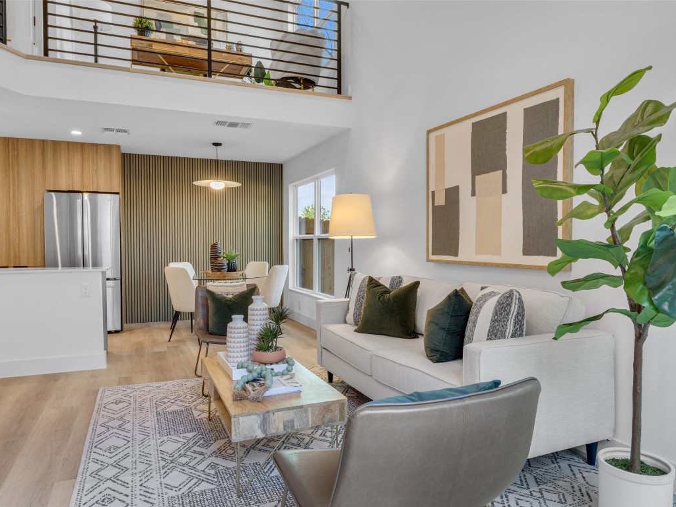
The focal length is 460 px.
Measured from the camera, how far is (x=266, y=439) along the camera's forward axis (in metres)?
2.74

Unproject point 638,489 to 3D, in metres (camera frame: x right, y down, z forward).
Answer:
(1.09, 0.86, 1.71)

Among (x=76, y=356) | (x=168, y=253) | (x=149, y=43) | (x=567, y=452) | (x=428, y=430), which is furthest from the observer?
(x=168, y=253)

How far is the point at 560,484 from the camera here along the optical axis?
7.37ft

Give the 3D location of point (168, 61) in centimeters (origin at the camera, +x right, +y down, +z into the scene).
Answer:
(-183, -207, 492)

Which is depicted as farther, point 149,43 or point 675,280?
point 149,43

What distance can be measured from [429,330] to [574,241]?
1226 millimetres

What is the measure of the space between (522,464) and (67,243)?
5.76m

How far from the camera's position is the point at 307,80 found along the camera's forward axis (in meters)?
5.37

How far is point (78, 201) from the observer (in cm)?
558

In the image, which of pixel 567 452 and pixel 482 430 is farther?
pixel 567 452

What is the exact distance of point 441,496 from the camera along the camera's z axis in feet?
3.75

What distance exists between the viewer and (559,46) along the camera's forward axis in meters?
2.75

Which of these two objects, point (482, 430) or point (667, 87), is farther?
point (667, 87)

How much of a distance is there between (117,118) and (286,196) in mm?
3044

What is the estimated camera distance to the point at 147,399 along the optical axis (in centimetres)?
341

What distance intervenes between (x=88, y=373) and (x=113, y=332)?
190 cm

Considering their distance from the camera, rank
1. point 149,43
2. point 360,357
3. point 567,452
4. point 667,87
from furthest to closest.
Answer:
point 149,43 > point 360,357 > point 567,452 > point 667,87

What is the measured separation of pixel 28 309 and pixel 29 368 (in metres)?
0.53

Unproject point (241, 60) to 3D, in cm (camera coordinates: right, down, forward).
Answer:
(-118, -237, 562)

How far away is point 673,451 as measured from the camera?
2.23m

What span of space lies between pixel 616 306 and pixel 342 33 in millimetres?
4241

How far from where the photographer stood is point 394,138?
14.2ft
